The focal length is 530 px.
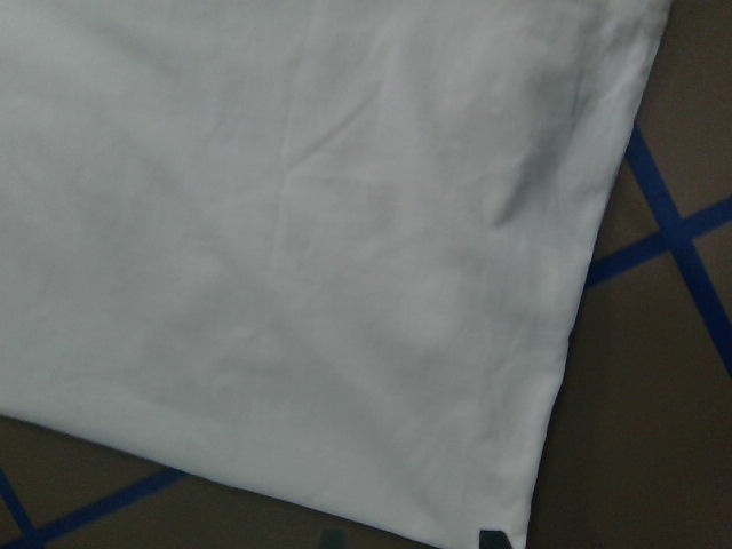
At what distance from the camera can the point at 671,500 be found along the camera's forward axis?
0.797ft

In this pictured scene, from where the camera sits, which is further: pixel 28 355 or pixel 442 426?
pixel 28 355

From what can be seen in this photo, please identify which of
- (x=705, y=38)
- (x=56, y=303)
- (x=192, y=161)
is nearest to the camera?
(x=705, y=38)

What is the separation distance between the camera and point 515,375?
0.248m

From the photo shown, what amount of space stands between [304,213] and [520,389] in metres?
0.133

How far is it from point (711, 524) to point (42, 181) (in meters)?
0.376

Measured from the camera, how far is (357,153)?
25.3cm

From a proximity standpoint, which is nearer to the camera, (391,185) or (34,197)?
(391,185)

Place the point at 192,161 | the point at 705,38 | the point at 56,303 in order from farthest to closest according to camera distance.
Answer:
the point at 56,303 > the point at 192,161 > the point at 705,38

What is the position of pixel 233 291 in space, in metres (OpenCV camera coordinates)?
(-0.068, 0.009, 0.271)

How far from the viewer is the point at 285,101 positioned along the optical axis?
258 millimetres

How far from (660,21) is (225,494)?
0.310m

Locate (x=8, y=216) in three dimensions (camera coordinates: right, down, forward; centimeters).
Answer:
(-19.9, -3.1, 29.2)

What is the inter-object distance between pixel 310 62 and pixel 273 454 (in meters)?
0.198

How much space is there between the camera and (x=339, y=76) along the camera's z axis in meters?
0.252

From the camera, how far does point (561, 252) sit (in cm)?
24.0

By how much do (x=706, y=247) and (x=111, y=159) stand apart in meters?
0.292

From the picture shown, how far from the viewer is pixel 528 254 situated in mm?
242

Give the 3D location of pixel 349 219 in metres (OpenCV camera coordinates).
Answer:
(-0.009, -0.026, 0.256)

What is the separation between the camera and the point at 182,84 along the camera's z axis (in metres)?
0.268

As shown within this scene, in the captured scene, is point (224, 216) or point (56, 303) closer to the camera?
point (224, 216)

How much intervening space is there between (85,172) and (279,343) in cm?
14.0

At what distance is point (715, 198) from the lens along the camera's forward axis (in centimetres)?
23.0
